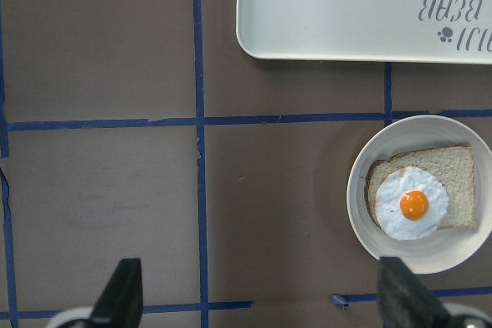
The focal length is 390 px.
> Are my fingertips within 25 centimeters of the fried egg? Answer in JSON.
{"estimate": false}
